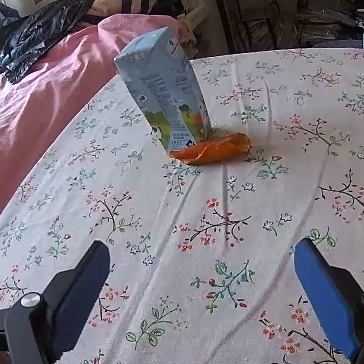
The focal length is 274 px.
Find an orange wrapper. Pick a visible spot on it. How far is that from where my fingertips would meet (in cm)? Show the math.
Where the fingertips would meet: pixel (203, 249), depth ≈ 12.9 cm
Orange wrapper: pixel (213, 153), depth ≈ 25.4 cm
Forward = object depth − fingertip depth = 25.4 − 12.9 = 12.5 cm
Right of the fingertips ≈ 1.0 cm
Down from the fingertips ≈ -5.6 cm
Total distance = √(forward² + right² + down²) = √(12.5² + 1.0² + (-5.6)²) = 13.7 cm
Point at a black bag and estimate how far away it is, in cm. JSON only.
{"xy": [38, 35], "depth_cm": 73.5}
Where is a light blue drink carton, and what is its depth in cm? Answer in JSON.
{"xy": [167, 93], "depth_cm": 24.3}
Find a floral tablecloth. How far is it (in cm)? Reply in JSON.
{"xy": [246, 230], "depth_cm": 20.0}
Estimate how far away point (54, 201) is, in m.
0.285
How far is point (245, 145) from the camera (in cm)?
25.2
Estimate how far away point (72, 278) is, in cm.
8.2
